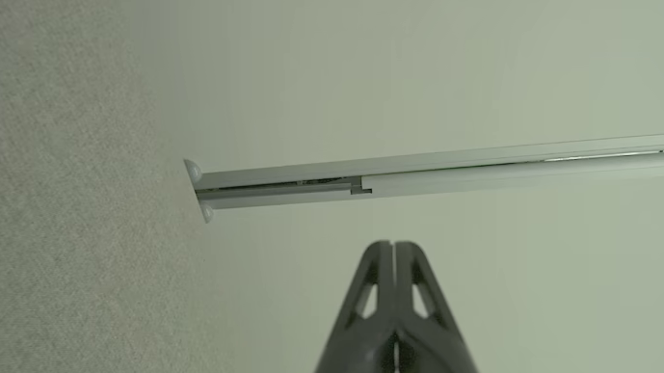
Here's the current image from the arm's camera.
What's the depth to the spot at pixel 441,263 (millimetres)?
816 millimetres
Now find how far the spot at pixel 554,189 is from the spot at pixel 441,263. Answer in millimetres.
234 millimetres
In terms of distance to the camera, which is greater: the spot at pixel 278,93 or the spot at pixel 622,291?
The spot at pixel 622,291
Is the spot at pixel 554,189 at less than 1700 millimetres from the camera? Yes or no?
Yes
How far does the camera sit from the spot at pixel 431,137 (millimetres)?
731 millimetres
